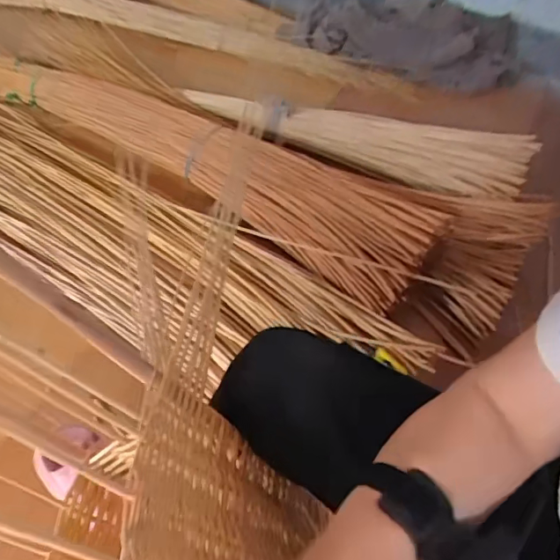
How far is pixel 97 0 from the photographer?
6.759ft

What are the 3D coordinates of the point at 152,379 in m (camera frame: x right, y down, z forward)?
(-0.116, 0.090, 0.460)

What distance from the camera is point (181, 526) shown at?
1.328 ft

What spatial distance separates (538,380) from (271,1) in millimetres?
2305

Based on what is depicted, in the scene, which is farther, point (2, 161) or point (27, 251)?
point (2, 161)

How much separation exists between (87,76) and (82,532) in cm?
140.6

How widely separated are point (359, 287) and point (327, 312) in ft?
0.269

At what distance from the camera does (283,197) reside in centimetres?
112.3

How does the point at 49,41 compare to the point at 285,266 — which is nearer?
the point at 285,266

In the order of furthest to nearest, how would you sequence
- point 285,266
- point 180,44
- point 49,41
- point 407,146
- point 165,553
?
point 180,44, point 49,41, point 407,146, point 285,266, point 165,553

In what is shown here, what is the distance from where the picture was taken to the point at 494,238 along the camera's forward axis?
3.684ft

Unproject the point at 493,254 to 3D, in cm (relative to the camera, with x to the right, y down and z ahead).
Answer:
(47.9, -5.6, 113.0)

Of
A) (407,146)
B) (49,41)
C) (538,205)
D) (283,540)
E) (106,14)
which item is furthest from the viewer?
(106,14)

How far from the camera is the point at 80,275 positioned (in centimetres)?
108.3

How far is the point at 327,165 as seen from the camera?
1.196 meters

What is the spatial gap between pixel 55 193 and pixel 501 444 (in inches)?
45.84

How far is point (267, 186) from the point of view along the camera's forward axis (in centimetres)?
114.2

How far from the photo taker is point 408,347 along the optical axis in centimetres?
91.6

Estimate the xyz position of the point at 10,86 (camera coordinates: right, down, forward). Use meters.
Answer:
(-0.894, -0.640, 1.668)

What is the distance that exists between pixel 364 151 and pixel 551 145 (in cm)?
92.4

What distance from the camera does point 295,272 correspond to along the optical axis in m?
1.030

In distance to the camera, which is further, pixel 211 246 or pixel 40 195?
pixel 40 195

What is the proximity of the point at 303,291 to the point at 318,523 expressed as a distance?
492mm
